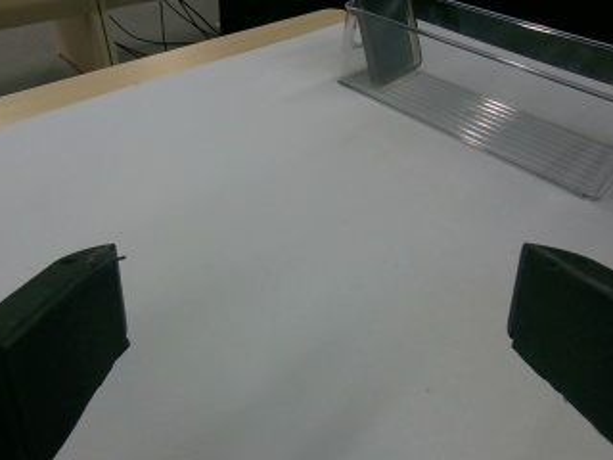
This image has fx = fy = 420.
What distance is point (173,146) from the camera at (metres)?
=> Around 0.324 m.
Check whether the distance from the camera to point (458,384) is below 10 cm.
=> No.
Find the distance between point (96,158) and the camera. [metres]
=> Around 0.304 m.
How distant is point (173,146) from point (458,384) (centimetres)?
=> Around 25.7 cm.
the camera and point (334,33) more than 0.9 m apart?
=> No.
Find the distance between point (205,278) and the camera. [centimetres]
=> Around 23.5 cm.
